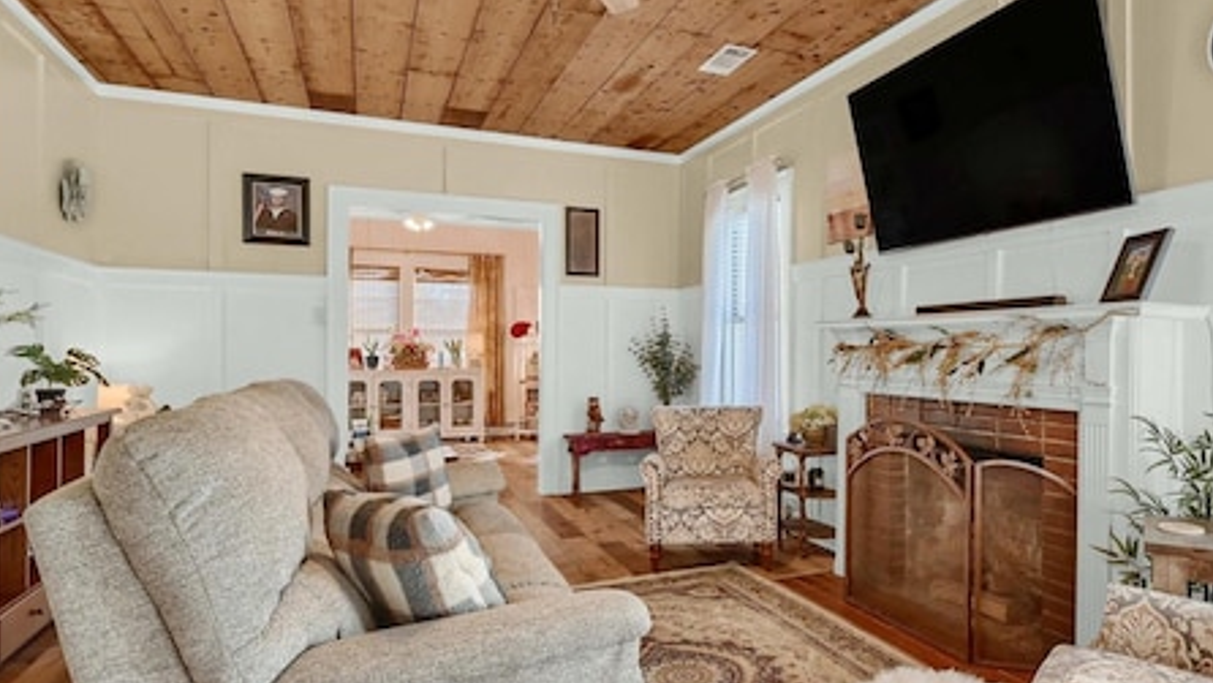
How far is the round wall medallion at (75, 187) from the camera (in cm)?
427.0
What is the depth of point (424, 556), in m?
1.543
